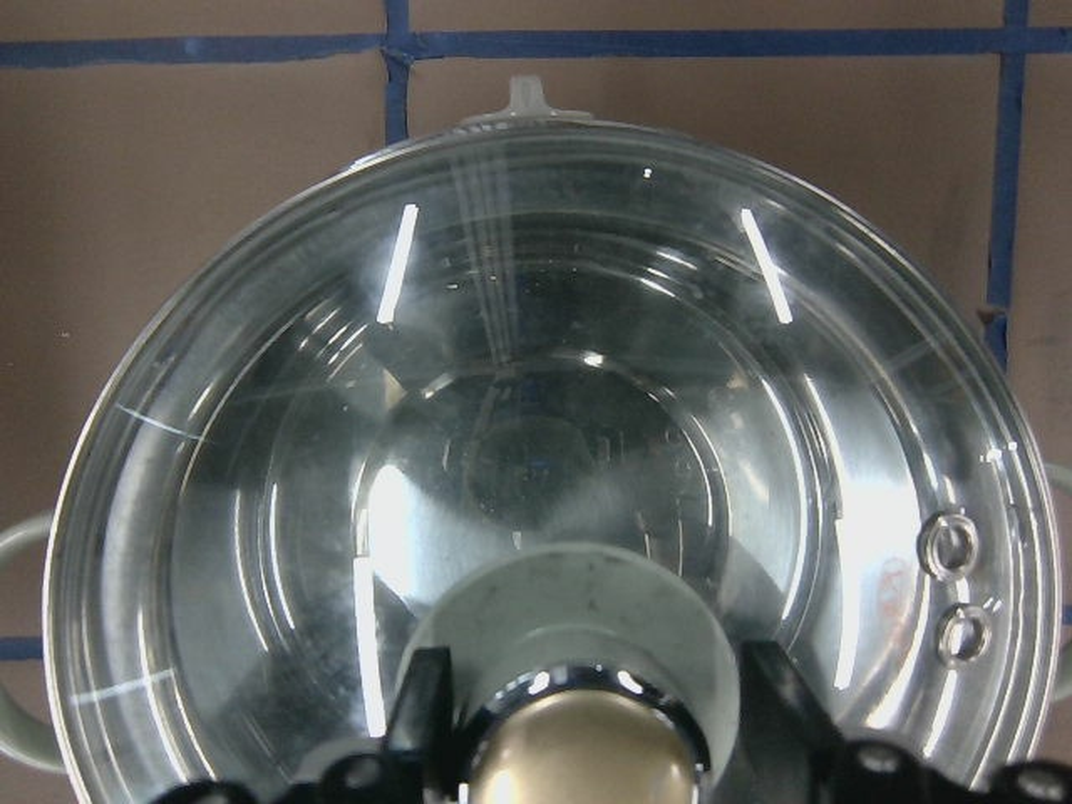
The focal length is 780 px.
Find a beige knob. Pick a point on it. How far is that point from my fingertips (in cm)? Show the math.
Where the fingertips would meet: at (596, 682), depth ≈ 16.0 cm
Beige knob: at (578, 746), depth ≈ 12.5 cm
Forward = object depth − fingertip depth = 12.5 − 16.0 = -3.5 cm
Right of the fingertips ≈ -0.5 cm
Down from the fingertips ≈ -0.2 cm
Straight-line distance = √(forward² + right² + down²) = √((-3.5)² + (-0.5)² + (-0.2)²) = 3.5 cm
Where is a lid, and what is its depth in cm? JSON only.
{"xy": [523, 334], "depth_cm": 21.0}
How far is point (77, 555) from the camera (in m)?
0.18
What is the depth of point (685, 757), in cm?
12.6
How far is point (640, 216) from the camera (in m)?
0.19
